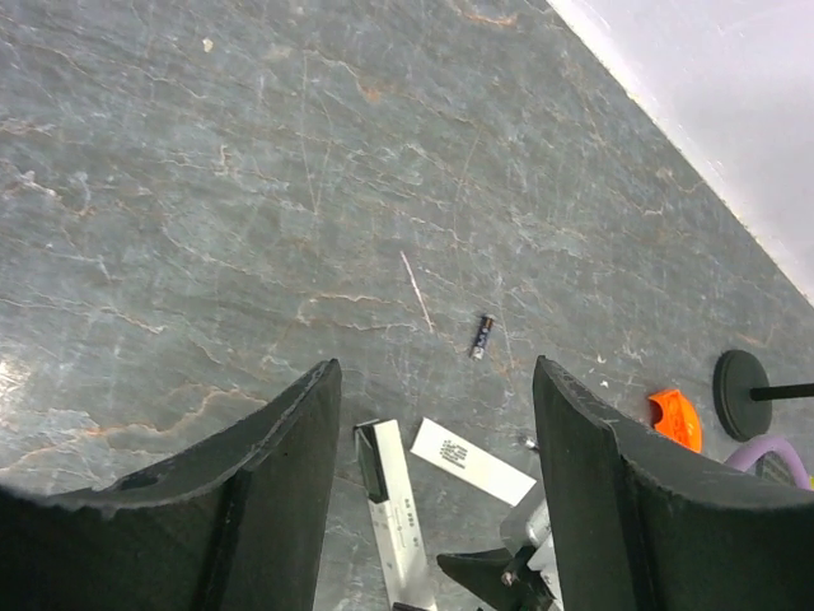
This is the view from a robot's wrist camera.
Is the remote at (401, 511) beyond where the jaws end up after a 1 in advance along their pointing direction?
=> yes
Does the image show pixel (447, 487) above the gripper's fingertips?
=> No.
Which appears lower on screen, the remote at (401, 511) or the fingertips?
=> In the frame, the remote at (401, 511) appears lower than the fingertips.
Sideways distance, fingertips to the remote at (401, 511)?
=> Probably 1 in to the left.
